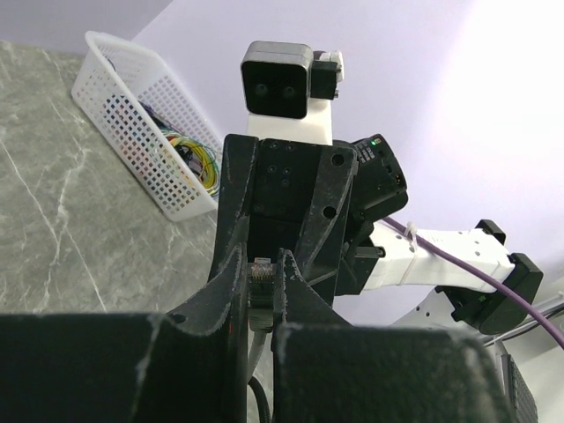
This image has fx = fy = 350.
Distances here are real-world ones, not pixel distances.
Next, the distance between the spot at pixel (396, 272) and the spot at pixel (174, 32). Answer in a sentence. The straight-line distance between the spot at pixel (396, 272) and the spot at pixel (174, 32) is 674 mm.
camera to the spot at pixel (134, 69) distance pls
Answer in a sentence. The spot at pixel (134, 69) appears at a camera distance of 684 mm.
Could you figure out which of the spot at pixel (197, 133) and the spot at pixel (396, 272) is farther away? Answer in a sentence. Of the spot at pixel (197, 133) and the spot at pixel (396, 272), the one with the larger depth is the spot at pixel (197, 133).
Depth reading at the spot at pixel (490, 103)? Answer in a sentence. Seen from the camera, the spot at pixel (490, 103) lies at a depth of 680 mm.
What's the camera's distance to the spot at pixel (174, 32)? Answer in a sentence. The depth at the spot at pixel (174, 32) is 726 mm.
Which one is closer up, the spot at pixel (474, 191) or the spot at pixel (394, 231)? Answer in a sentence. Checking the spot at pixel (474, 191) against the spot at pixel (394, 231), the one with less depth is the spot at pixel (394, 231).
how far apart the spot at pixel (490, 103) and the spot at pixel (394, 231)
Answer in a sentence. The spot at pixel (490, 103) and the spot at pixel (394, 231) sit about 483 mm from each other.
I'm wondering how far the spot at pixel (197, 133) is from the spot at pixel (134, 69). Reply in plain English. Straight-line distance, the spot at pixel (134, 69) to the spot at pixel (197, 133): 176 mm.
